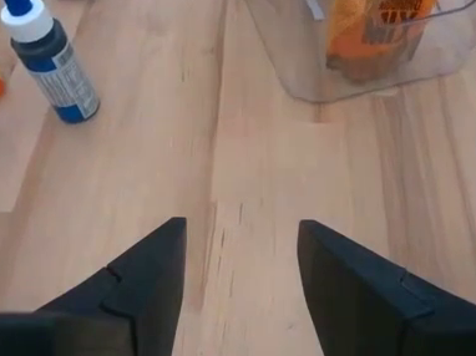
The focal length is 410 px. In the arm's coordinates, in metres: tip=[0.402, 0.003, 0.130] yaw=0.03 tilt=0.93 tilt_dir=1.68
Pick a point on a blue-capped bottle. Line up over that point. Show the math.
Blue-capped bottle: pixel (39, 41)
Spot straight below the gripper: (256, 330)
Gap right in the image ≈ -0.126 m
Gap up in the image ≈ 0.156 m
Image right, in the arm's axes = (cos(yaw), sin(yaw)) = (cos(0.03), sin(0.03)) = (1.000, 0.030)
Image up, in the arm's axes = (-sin(yaw), cos(yaw)) = (-0.030, 1.000)
Move = gap right · image right + gap up · image up = -0.126 · (1.000, 0.030) + 0.156 · (-0.030, 1.000) = (-0.131, 0.152) m
Target = tip + move = (0.402, 0.003) + (-0.131, 0.152) = (0.271, 0.155) m
Distance to move = √((-0.131)² + 0.152²) = 0.201 m
Already lined up (within 0.02 m)? 0.201 ≥ 0.02, so no
